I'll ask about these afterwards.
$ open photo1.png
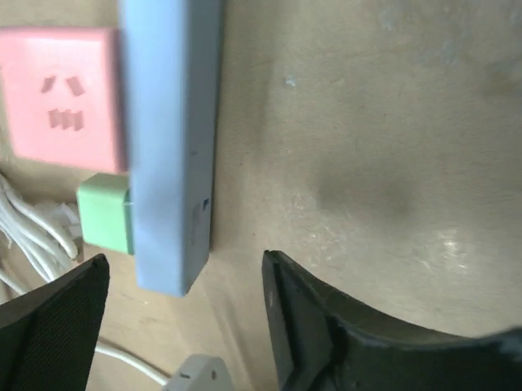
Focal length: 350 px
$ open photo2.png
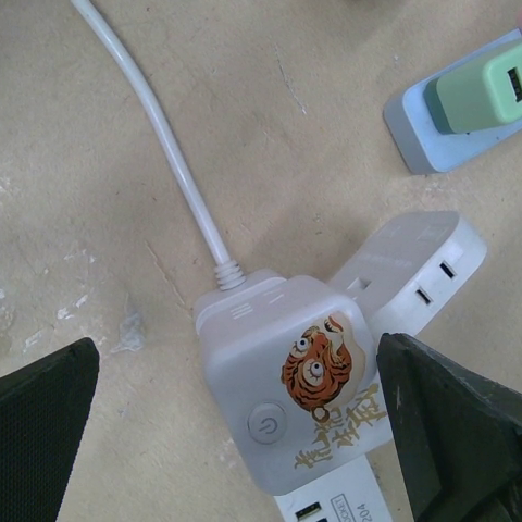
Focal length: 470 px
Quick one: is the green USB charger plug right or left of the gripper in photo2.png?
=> Right.
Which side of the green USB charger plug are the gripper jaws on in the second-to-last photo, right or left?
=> Right.
